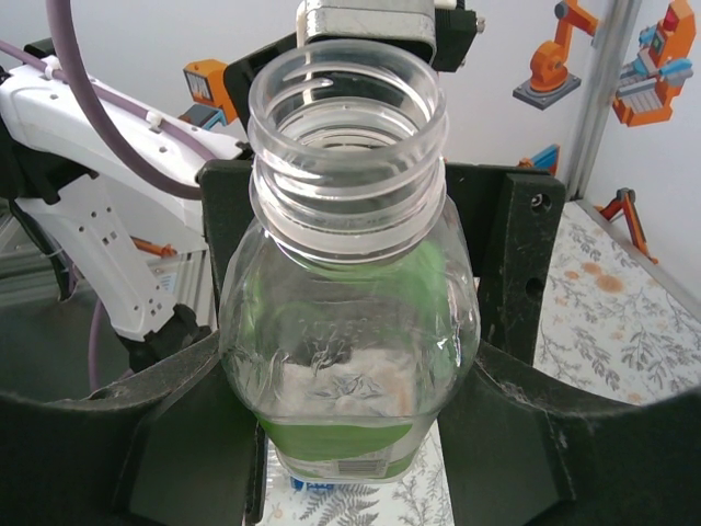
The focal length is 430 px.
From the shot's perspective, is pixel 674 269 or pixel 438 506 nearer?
pixel 438 506

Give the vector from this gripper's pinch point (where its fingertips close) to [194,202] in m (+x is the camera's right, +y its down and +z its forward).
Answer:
(-0.107, -0.060, 0.146)

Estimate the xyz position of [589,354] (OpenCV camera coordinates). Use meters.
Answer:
(0.329, 0.129, 0.593)

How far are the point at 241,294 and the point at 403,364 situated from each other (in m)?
0.04

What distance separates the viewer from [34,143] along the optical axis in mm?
332

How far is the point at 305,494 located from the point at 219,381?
0.47 metres

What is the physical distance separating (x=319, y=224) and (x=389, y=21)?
77 mm

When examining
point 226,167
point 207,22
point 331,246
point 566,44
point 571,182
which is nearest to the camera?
point 331,246

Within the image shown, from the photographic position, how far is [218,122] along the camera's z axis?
27.03 inches

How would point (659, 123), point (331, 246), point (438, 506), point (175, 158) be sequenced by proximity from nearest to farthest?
point (331, 246), point (175, 158), point (438, 506), point (659, 123)

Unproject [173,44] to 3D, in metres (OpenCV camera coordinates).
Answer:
(-0.259, -0.314, 0.619)

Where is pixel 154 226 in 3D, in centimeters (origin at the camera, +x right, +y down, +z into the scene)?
(-37.7, -6.7, 81.8)

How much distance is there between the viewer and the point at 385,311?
8.4 cm

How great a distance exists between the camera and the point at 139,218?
79.9 centimetres

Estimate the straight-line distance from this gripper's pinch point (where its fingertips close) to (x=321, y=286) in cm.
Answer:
6.7

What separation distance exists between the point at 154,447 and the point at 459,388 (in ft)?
0.21

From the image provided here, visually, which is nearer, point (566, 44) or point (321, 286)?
point (321, 286)

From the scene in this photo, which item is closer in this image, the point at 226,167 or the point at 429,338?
the point at 429,338

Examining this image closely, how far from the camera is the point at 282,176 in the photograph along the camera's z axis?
2.89 inches

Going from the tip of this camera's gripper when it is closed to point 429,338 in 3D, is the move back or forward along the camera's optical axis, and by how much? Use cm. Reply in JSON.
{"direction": "back", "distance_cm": 6.2}

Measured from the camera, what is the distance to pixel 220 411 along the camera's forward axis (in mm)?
92

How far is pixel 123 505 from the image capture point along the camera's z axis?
6.0 cm

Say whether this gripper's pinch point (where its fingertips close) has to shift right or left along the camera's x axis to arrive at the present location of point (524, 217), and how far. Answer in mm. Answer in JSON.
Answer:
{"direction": "right", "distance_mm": 66}

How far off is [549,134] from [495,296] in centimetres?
78.3

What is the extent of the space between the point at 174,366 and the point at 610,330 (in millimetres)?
674

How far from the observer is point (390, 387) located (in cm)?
8.7

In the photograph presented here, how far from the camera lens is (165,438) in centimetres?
6.6
